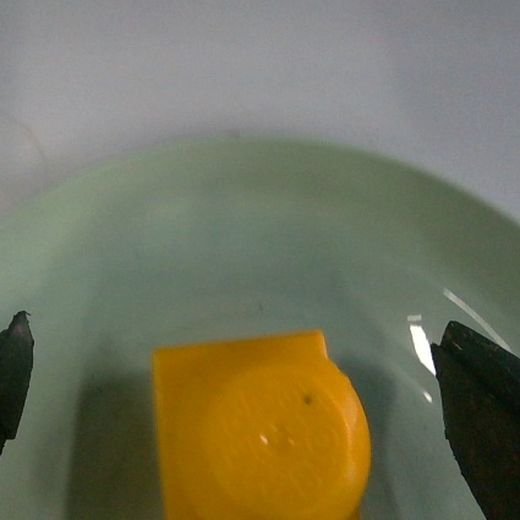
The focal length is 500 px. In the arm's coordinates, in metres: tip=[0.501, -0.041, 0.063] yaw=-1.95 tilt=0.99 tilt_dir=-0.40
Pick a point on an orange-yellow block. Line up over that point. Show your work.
Orange-yellow block: at (264, 431)
Spot straight below the gripper: (235, 352)
Offset right in the picture ~ 0.002 m
Offset up in the picture ~ -0.016 m
Picture right, in the arm's axes = (cos(yaw), sin(yaw)) = (cos(-1.95), sin(-1.95)) = (-0.370, -0.929)
Picture up, in the arm's axes = (-sin(yaw), cos(yaw)) = (0.929, -0.370)
Move = offset right * picture right + offset up * picture up = 0.002 * (-0.370, -0.929) + (-0.016) * (0.929, -0.370) = (-0.016, 0.004) m
Target = tip + move = (0.501, -0.041) + (-0.016, 0.004) = (0.485, -0.037) m
Distance to move = sqrt((-0.016)**2 + 0.004**2) = 0.016 m
Lined up before the move (within 0.02 m)? 0.016 < 0.02, so yes
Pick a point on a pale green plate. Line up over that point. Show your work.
Pale green plate: at (226, 237)
Spot straight below the gripper: (235, 352)
Offset right in the picture ~ 0.002 m
Offset up in the picture ~ 0.034 m
Picture right, in the arm's axes = (cos(yaw), sin(yaw)) = (cos(-1.95), sin(-1.95)) = (-0.370, -0.929)
Picture up, in the arm's axes = (-sin(yaw), cos(yaw)) = (0.929, -0.370)
Move = offset right * picture right + offset up * picture up = 0.002 * (-0.370, -0.929) + 0.034 * (0.929, -0.370) = (0.031, -0.014) m
Target = tip + move = (0.501, -0.041) + (0.031, -0.014) = (0.532, -0.055) m
Distance to move = sqrt(0.031**2 + (-0.014)**2) = 0.034 m
Lined up before the move (within 0.02 m)? 0.034 >= 0.02, so no
